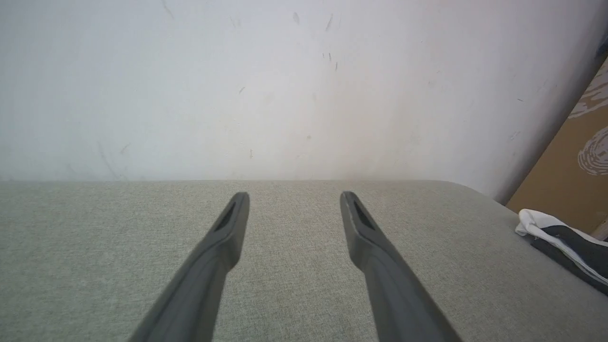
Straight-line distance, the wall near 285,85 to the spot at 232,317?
38.8 cm

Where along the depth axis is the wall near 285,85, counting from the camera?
45.3 cm

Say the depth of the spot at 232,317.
16.9 cm

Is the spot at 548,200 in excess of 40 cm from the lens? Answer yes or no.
yes

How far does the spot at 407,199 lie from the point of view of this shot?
41.0 cm

